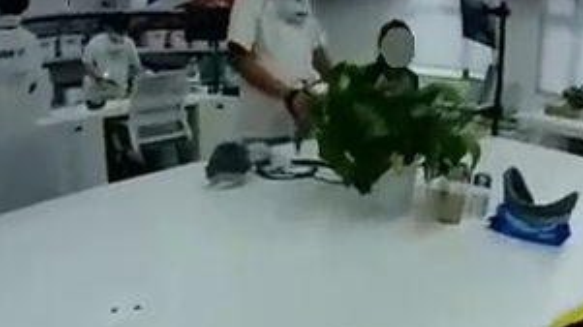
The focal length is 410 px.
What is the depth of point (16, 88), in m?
1.608
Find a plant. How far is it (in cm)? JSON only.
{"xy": [374, 126], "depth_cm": 75.8}
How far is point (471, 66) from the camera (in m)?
5.130
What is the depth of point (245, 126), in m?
1.684
